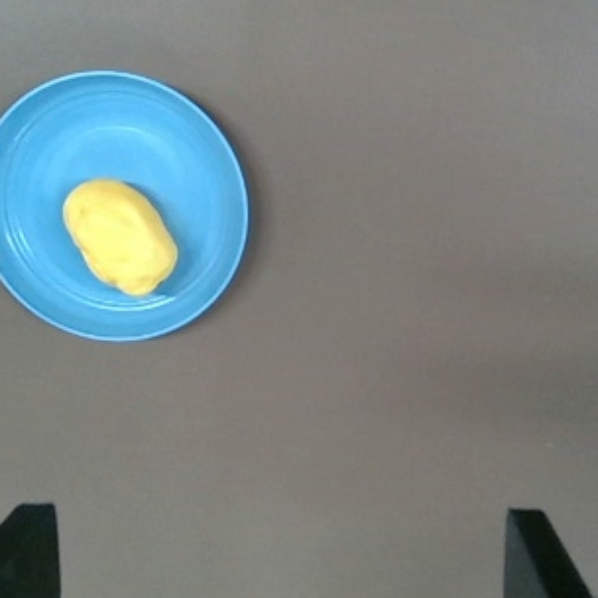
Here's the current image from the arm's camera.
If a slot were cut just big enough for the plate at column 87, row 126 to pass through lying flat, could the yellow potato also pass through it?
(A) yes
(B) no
(A)
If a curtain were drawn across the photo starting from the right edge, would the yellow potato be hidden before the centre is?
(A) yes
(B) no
(B)
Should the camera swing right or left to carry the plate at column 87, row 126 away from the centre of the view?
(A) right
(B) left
(A)
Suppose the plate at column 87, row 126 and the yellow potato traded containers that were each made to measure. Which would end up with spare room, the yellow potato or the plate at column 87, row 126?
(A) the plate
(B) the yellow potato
(B)
